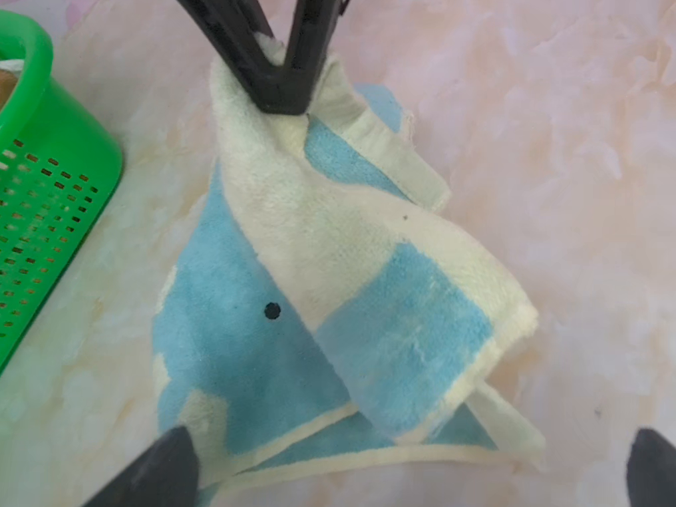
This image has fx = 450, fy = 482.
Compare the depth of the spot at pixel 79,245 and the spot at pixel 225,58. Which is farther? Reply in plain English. The spot at pixel 79,245, I'd say.
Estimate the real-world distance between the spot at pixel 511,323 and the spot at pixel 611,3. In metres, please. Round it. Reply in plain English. Roughly 0.21 meters.
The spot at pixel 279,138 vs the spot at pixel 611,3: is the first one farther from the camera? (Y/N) N.
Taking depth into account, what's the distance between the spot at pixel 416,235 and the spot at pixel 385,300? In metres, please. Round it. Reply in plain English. Straight line: 0.02 meters.
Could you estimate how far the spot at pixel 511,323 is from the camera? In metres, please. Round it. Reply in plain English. Roughly 0.13 meters from the viewpoint.
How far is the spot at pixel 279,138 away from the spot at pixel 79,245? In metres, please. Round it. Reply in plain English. Straight line: 0.28 meters.
